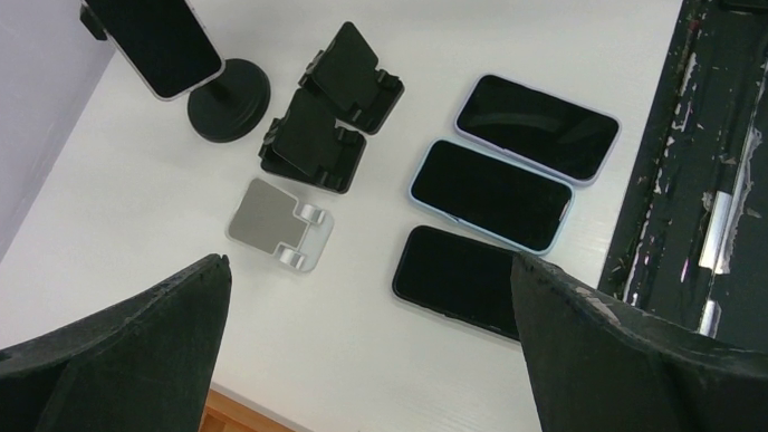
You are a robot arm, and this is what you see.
If a right-to-left scan line sweeps across the photo, does it pass the gripper after or before the phone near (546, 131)? Return JSON. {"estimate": "after"}
If this photo were cut into a left photo and a right photo, which one, left or right, would the phone mostly be missing from? Return JSON. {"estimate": "left"}
